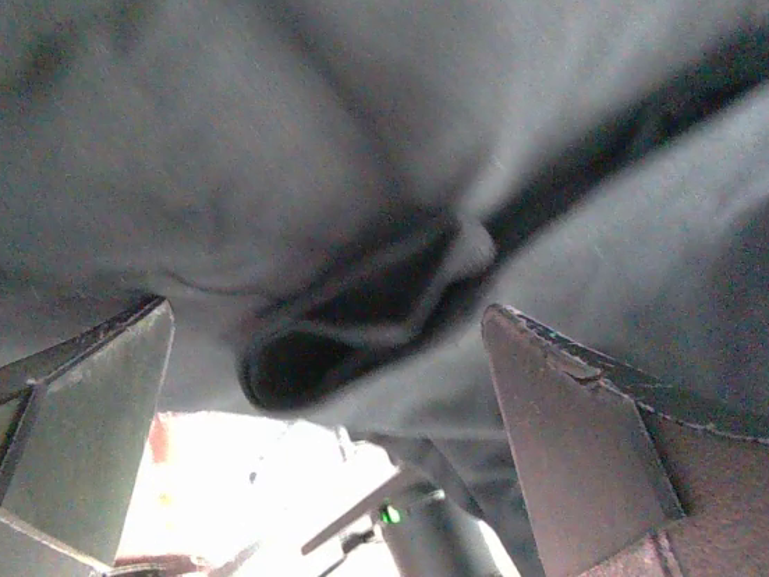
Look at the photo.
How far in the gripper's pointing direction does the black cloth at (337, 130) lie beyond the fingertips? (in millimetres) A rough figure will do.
17
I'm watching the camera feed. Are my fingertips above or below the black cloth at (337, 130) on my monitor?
below
